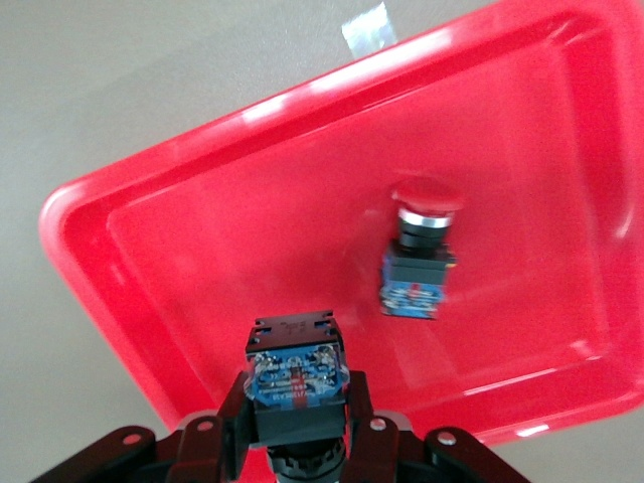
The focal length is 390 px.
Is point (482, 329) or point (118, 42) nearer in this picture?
point (118, 42)

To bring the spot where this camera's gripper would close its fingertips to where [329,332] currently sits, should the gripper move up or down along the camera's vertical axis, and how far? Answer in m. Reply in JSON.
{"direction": "up", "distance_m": 0.028}

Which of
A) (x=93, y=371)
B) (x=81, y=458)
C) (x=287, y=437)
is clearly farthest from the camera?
(x=93, y=371)

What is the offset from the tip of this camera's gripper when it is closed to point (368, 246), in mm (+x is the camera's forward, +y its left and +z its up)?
(83, -38, 62)

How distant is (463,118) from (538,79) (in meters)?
0.043

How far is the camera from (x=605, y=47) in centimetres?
18.5

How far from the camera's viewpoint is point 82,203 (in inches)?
8.27

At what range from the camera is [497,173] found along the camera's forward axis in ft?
0.748

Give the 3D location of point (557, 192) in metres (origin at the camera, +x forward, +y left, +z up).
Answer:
(0.232, -0.139, 0.032)

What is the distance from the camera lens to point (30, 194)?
24.5cm

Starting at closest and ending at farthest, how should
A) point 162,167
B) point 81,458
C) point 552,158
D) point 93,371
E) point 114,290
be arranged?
point 81,458 → point 162,167 → point 552,158 → point 114,290 → point 93,371

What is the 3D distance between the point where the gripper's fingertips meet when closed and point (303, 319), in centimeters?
3.1

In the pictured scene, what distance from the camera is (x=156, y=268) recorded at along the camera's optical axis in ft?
0.848

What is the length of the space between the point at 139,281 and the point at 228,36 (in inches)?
6.45

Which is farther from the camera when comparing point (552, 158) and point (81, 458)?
point (552, 158)

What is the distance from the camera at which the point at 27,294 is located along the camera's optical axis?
0.896ft

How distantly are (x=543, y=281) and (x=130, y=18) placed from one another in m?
0.290

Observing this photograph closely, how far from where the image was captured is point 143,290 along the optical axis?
10.38 inches

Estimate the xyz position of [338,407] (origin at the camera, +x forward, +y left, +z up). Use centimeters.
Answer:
(13.6, -0.5, -5.6)

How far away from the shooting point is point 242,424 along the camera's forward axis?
13.1 cm

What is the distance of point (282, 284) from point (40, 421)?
0.245 m

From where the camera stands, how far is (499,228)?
0.241 meters

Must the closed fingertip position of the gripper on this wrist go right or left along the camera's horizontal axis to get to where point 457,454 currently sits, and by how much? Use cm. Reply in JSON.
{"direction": "right", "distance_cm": 4.5}

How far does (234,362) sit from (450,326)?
0.513 ft

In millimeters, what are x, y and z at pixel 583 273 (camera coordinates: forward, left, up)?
(250, -167, -18)

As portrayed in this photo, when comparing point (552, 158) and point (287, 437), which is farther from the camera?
point (552, 158)

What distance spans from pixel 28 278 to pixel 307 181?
20.7 cm
